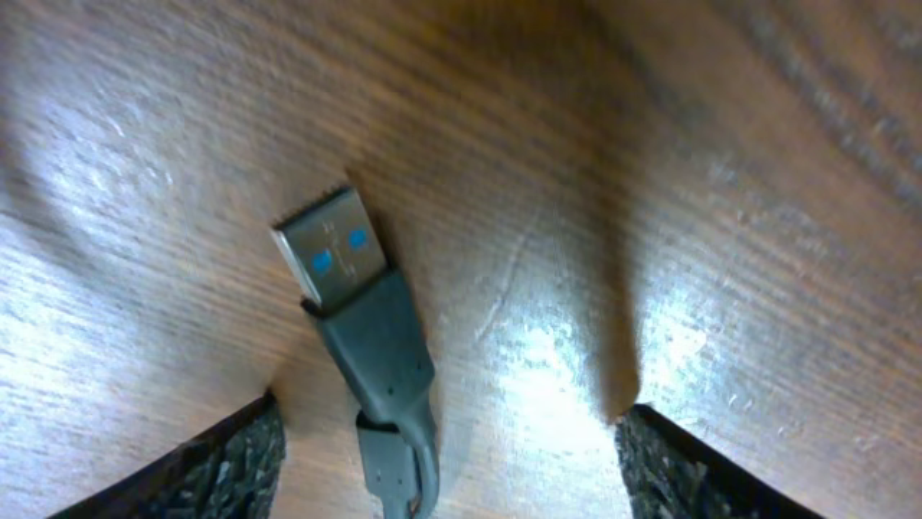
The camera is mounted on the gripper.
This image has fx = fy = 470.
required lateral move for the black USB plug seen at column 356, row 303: Left
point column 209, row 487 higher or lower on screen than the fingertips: Lower
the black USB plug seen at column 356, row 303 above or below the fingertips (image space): Above
